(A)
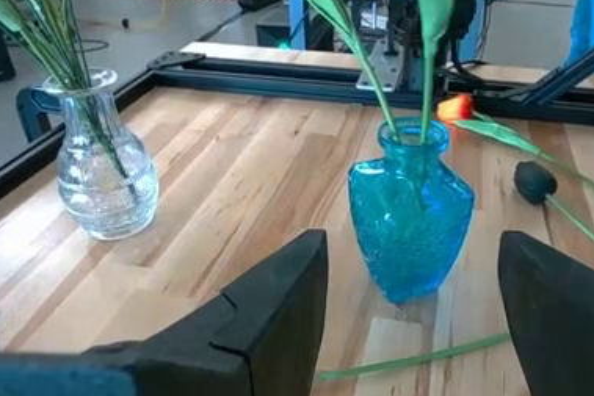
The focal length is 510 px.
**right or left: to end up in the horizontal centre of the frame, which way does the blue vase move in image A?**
left

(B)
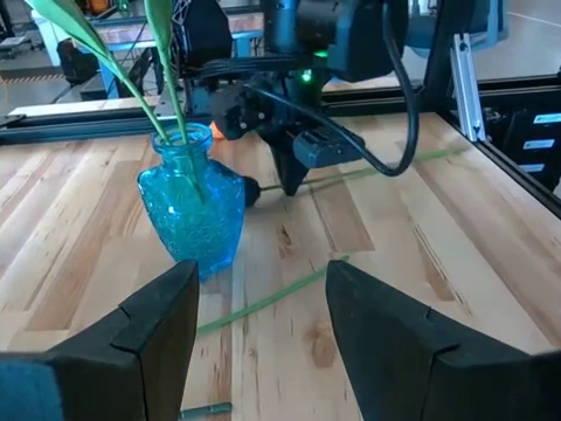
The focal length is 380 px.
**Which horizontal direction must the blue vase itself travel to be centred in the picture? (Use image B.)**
right

